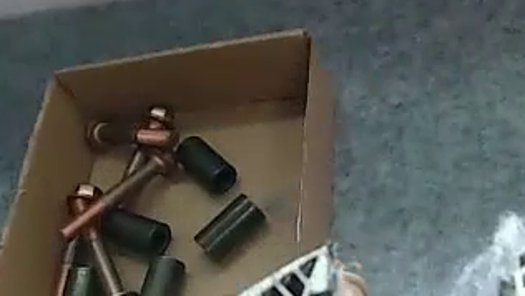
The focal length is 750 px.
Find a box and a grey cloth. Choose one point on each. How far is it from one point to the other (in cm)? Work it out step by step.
Box: pixel (253, 95), depth ≈ 43.6 cm
Grey cloth: pixel (466, 50), depth ≈ 42.7 cm
Difference in the image plane ≈ 12.5 cm
Depth difference = 43.6 - 42.7 = 0.9 cm
Distance = √(difference in the image plane² + depth difference²) = √(12.5² + 0.9²) = 12.5 cm
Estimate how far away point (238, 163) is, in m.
0.422
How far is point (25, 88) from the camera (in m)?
0.500
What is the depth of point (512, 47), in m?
0.421
